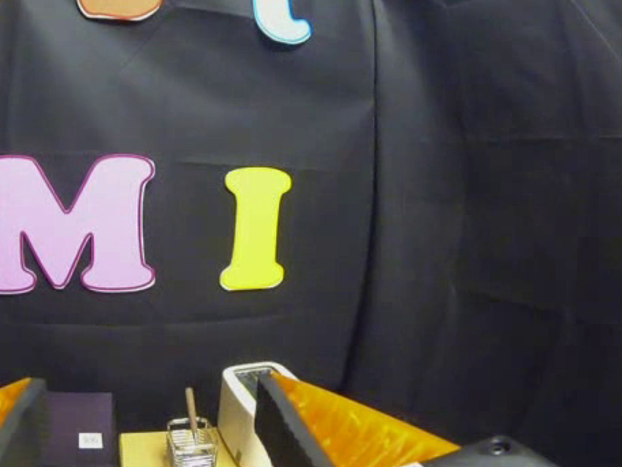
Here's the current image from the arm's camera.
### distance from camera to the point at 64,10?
69.7 cm

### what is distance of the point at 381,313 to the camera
115.7 cm

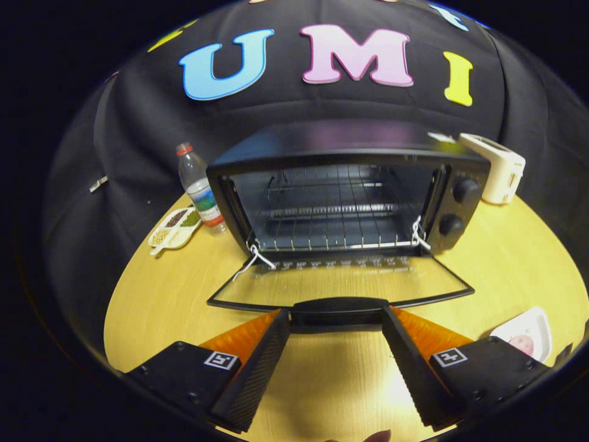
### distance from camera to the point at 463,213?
19.4 cm

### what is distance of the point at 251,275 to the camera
31.0 cm

